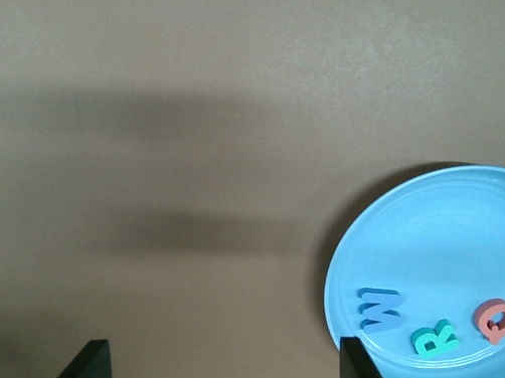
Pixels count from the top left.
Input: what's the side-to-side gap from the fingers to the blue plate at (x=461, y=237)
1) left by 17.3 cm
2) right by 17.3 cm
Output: 2)
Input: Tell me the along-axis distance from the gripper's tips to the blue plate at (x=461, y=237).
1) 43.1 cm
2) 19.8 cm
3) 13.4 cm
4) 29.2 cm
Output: 3)
